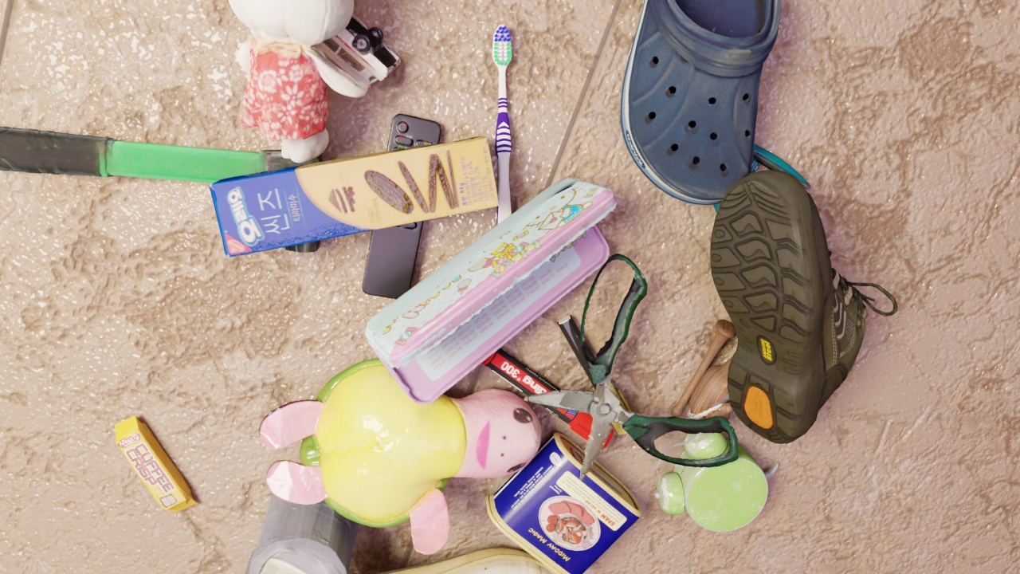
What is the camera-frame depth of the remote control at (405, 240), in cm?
60.6
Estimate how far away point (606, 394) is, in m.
0.623
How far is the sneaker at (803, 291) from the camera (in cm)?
59.4
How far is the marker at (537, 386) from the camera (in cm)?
66.2
